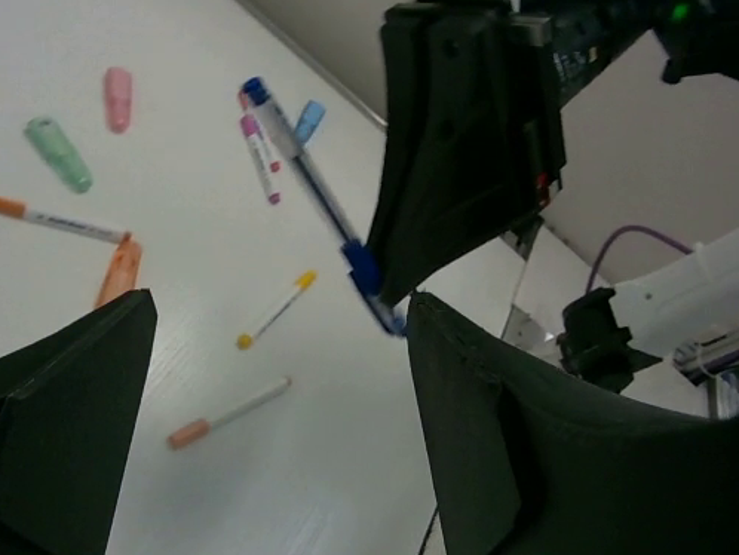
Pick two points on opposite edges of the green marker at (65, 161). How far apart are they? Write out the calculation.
Physical size ≈ 8.7 cm
Edge pixels: (33, 118), (87, 191)
Size in the image = √((87 − 33)² + (191 − 118)²) = 91 px
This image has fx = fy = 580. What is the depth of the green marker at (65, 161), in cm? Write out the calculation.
Distance = focal length × physical size / size in the image = 580 × 8.7 / 91 = 55.5 cm
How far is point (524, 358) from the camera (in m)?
0.097
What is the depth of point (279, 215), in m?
0.647
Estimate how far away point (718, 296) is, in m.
0.483
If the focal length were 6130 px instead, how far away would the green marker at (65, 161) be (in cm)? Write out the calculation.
Distance = focal length × physical size / size in the image = 6130 × 8.7 / 91 = 586.1 cm
